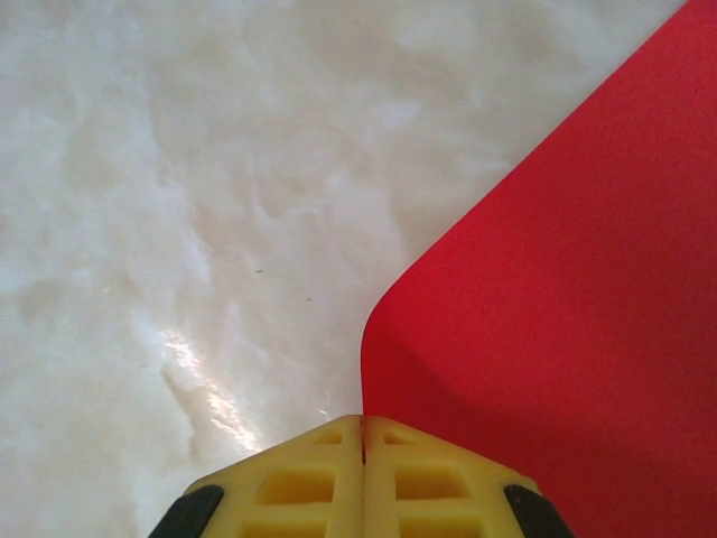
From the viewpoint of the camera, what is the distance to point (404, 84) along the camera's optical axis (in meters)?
0.128

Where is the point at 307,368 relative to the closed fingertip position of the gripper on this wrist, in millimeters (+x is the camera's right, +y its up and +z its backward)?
(-14, 11, -23)

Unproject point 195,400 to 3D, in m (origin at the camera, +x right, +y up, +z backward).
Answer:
(-0.044, -0.034, -0.119)

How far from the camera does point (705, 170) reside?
105 millimetres

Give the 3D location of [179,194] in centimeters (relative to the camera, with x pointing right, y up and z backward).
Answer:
(-5.4, 2.4, -13.2)

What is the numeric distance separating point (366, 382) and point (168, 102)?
0.107m

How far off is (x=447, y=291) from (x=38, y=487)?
12.4cm

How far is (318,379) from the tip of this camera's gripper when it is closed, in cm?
2.5

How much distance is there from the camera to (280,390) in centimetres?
11.6

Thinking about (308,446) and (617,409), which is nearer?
(308,446)

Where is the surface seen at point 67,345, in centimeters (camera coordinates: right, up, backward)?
(-8.6, -2.1, -12.8)

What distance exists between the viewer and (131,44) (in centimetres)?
14.7

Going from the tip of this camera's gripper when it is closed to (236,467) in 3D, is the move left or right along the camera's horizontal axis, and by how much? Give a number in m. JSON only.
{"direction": "left", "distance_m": 0.020}

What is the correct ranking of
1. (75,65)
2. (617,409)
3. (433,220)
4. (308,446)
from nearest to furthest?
1. (308,446)
2. (617,409)
3. (433,220)
4. (75,65)

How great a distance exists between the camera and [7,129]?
0.148 meters

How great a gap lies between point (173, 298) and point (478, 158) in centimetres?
9.4

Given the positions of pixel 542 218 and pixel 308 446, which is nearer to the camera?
pixel 308 446

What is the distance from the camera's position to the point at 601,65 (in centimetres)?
11.9

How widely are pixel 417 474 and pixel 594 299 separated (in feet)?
0.203

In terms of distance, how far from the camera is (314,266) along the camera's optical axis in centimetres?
12.1

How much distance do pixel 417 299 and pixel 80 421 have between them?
101 mm

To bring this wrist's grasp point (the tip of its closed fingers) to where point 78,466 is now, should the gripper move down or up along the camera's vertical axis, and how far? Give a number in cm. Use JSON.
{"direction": "down", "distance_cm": 1.8}

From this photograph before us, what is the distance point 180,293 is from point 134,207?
32mm

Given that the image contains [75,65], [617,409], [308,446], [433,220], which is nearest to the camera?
[308,446]

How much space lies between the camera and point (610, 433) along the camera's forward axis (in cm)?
9.7

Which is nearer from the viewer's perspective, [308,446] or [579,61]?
[308,446]

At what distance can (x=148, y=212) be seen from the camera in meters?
0.133
